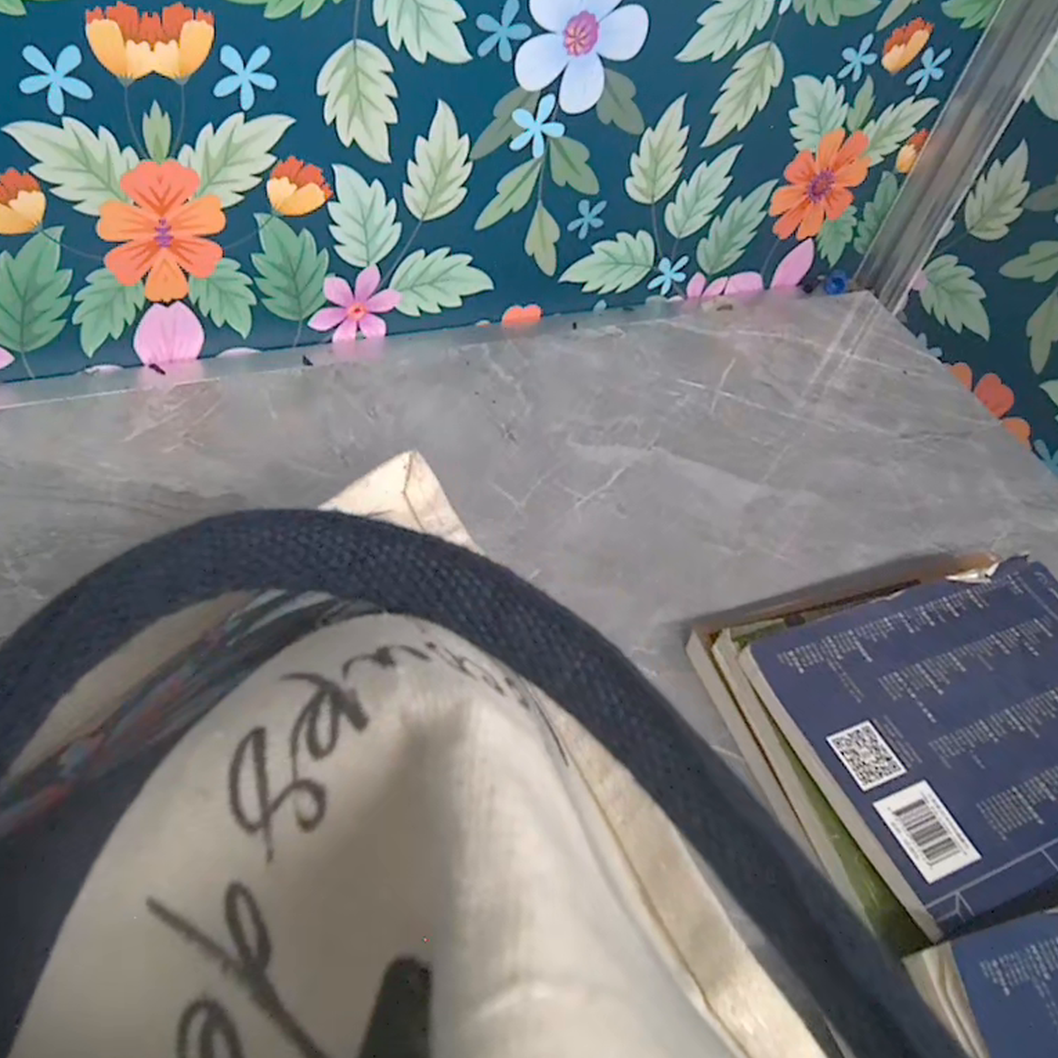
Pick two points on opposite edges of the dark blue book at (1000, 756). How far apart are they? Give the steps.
Real span ≈ 14.0 cm
Opposite edges: (939, 584), (1047, 888)
Apparent span = √((1047 − 939)² + (888 − 584)²) = 323 px
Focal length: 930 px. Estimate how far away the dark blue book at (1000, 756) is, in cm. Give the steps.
Depth = focal length × real span ÷ apparent span = 930 × 14.0 ÷ 323 = 40.3 cm
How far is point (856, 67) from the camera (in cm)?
64.6
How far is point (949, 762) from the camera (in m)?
0.410
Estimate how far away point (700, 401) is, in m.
0.637
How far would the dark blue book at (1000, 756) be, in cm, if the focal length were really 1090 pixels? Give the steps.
Depth = focal length × real span ÷ apparent span = 1090 × 14.0 ÷ 323 = 47.2 cm
